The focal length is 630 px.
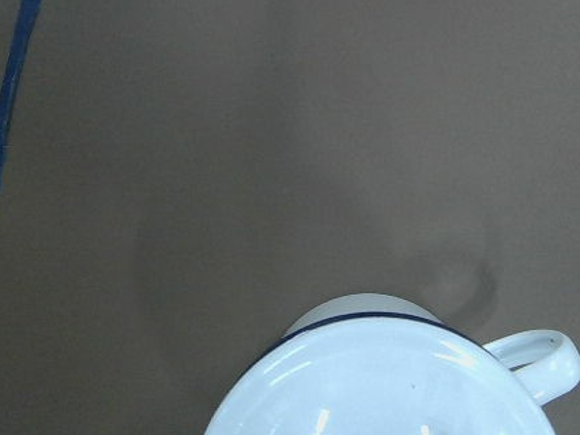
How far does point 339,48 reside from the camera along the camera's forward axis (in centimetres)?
29.7

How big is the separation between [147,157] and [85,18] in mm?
74

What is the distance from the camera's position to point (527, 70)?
28.8 centimetres

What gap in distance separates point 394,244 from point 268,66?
0.339 ft

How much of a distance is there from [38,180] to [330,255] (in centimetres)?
14.2

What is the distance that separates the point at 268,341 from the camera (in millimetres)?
300

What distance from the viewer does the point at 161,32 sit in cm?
30.5

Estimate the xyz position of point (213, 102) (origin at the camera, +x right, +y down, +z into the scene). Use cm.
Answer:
(-3.6, -5.4, 30.2)

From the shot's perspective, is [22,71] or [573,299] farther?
[22,71]

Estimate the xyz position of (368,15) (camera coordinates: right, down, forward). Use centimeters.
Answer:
(3.7, -9.6, 29.5)

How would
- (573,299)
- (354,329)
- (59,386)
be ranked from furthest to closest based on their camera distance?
(59,386) → (573,299) → (354,329)

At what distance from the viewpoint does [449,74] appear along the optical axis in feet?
0.96

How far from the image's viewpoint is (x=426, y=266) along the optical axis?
294 millimetres

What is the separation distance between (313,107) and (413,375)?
0.16 metres

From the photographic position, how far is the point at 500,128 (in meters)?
0.29

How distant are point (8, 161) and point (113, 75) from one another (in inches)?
2.53

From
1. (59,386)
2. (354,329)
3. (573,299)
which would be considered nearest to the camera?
(354,329)

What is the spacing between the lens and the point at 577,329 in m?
0.29

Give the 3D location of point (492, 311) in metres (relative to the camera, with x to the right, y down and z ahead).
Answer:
(0.094, 0.044, 0.291)

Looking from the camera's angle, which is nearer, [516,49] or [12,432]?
[516,49]

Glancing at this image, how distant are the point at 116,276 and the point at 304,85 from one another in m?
0.13

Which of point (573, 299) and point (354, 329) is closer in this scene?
point (354, 329)

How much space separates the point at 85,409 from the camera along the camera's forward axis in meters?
0.31
